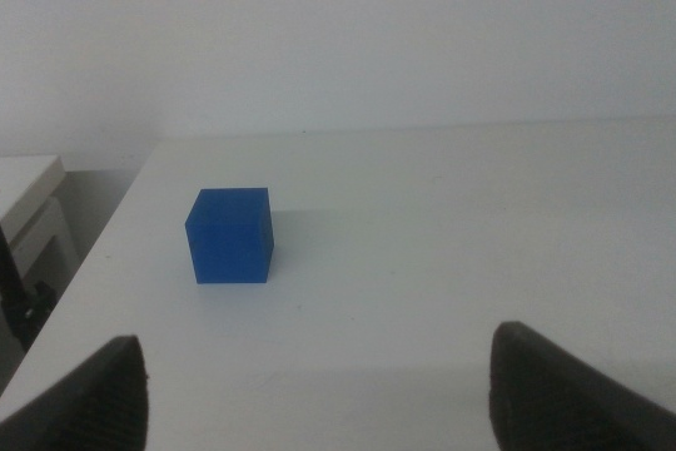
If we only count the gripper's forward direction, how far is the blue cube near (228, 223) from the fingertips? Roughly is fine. Approx. 0.24 m.
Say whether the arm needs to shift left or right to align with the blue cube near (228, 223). From what I can see, left.
